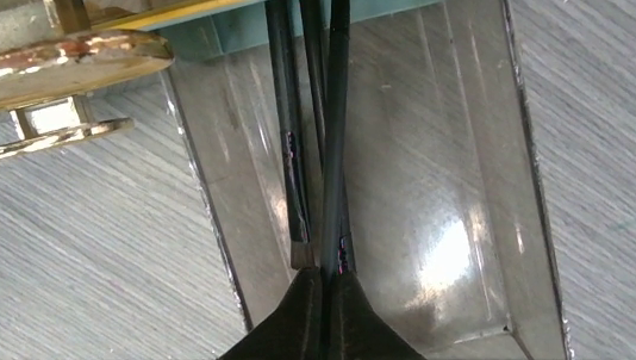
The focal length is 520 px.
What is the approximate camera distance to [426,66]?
178 mm

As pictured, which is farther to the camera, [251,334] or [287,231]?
[287,231]

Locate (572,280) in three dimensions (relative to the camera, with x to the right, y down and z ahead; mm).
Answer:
(95, 38, 186)

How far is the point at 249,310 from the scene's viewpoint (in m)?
0.197

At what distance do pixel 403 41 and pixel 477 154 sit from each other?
1.84 inches

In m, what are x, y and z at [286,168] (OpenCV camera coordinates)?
(-0.010, -0.004, 0.175)

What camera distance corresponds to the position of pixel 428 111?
0.180 m

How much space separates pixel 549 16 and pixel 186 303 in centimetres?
16.6

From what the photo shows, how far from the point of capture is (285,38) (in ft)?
0.555

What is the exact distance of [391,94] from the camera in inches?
7.10

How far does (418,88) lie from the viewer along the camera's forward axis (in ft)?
0.588

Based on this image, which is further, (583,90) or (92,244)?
(92,244)

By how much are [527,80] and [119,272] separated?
165mm

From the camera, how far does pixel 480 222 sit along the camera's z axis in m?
0.185

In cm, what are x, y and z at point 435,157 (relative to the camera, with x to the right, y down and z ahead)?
(4.2, -0.8, 18.3)

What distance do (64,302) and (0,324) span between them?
30mm

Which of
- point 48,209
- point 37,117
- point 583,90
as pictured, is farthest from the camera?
point 48,209

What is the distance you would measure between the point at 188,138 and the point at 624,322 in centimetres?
17.6

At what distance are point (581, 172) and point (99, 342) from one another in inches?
7.66

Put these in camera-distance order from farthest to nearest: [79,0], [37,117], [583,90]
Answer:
[583,90] → [37,117] → [79,0]

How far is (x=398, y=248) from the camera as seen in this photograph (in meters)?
0.189

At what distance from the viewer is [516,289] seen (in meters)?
0.187

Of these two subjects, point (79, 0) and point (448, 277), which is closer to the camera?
point (79, 0)
